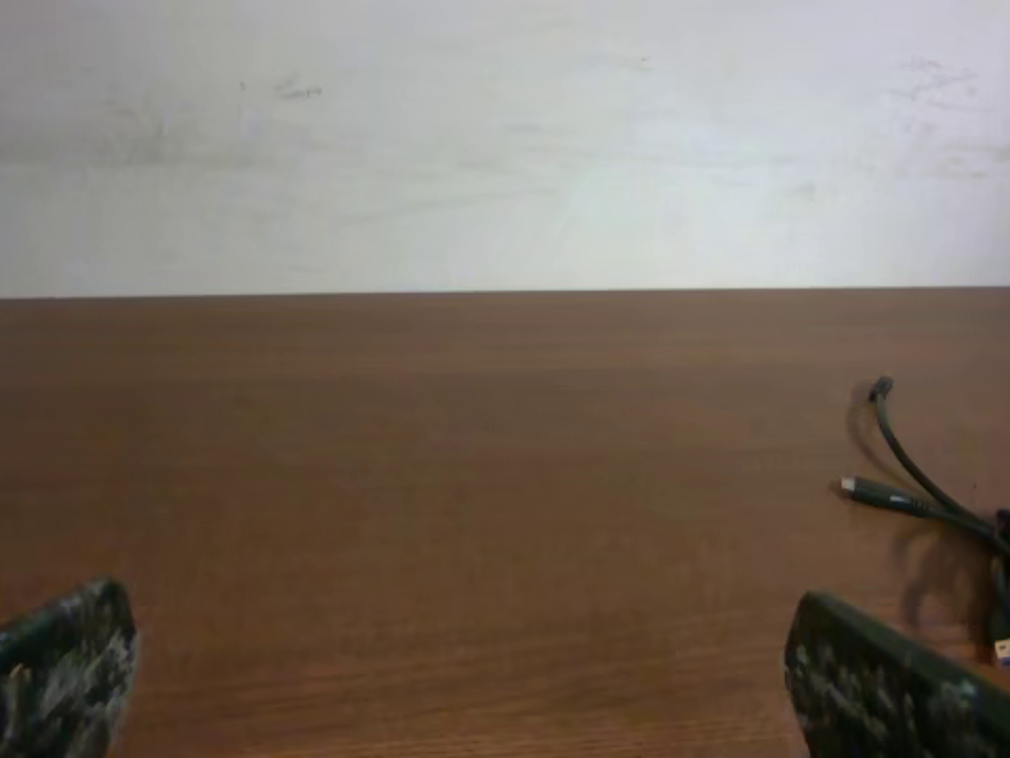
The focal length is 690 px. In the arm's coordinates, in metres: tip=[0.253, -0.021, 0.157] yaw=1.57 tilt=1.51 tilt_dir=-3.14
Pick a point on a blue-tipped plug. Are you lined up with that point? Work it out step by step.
Blue-tipped plug: at (1008, 647)
Going straight down, the gripper lands: below the image
Error right in the image ≈ 0.243 m
Error up in the image ≈ 0.140 m
Image right, in the arm's axes = (cos(yaw), sin(yaw)) = (cos(1.57), sin(1.57)) = (0.001, 1.000)
Image up, in the arm's axes = (-sin(yaw), cos(yaw)) = (-1.000, 0.001)
Move = error right × image right + error up × image up = 0.243 × (0.001, 1.000) + 0.140 × (-1.000, 0.001) = (-0.140, 0.243) m
Goal = tip + move = (0.253, -0.021) + (-0.140, 0.243) = (0.113, 0.222) m
Distance to move = √((-0.140)² + 0.243²) = 0.280 m
Lined up (within 0.02 m)? 0.280 ≥ 0.02, so no
